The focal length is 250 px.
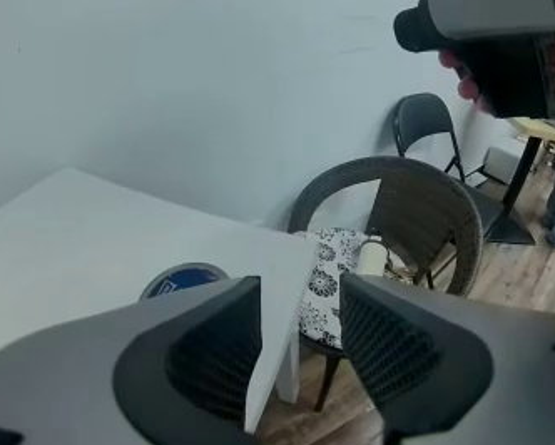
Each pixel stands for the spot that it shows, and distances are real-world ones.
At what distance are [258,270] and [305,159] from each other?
55.7cm

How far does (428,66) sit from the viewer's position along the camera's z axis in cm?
78.6

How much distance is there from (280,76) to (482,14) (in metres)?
0.611

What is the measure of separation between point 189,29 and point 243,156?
0.354 metres

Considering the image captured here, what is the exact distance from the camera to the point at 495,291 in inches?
39.33

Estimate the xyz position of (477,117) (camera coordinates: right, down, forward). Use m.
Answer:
(1.273, -0.603, 1.219)

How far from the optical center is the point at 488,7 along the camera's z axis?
5.5cm

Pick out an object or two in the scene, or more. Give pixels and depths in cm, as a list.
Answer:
- tape (183, 280): 24.5 cm

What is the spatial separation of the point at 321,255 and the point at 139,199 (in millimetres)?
557

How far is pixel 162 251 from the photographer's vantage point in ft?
1.100

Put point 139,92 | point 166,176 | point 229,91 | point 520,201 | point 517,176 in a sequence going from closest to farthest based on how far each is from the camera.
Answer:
point 139,92, point 229,91, point 166,176, point 517,176, point 520,201

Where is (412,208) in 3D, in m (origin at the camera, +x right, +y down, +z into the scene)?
(0.384, -0.028, 0.669)

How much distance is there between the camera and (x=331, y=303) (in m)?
0.668

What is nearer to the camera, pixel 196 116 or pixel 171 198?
pixel 196 116

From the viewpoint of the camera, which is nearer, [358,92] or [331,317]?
[331,317]

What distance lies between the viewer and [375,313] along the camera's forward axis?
0.082m

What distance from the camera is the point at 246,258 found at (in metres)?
0.323

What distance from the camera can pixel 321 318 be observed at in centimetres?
63.4
